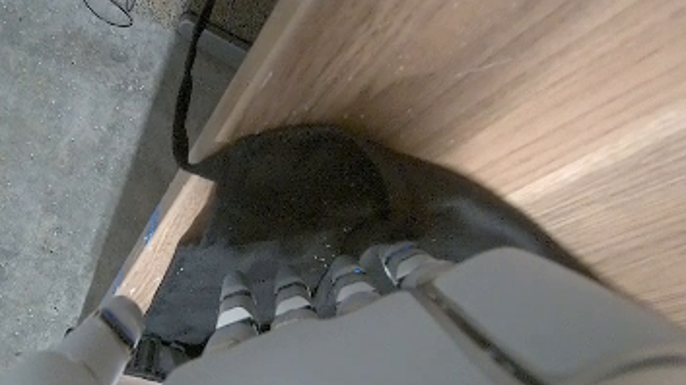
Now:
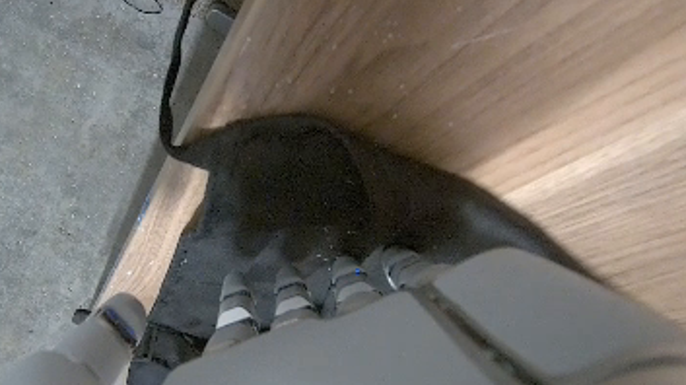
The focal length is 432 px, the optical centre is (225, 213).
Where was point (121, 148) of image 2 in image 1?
[100, 162]
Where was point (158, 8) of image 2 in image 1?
[129, 21]
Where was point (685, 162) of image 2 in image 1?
[654, 164]
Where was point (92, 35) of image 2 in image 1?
[64, 50]
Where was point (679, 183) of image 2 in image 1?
[650, 183]
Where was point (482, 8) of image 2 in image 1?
[484, 43]
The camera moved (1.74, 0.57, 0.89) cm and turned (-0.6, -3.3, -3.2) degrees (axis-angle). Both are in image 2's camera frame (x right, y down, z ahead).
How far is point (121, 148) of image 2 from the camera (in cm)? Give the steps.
In image 1: (100, 162)
Lens distortion: small
Corrected for the turn = (100, 162) rotated by (0.6, 3.3, 3.2) degrees = (129, 152)
Parallax in x = 129 - 121 = 8 px, too small to triangulate
Depth: about 94.6 cm
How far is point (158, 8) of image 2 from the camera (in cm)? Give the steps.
In image 1: (129, 21)
Lens distortion: small, but non-square pixels can throw off triangulation
Depth: about 111.0 cm
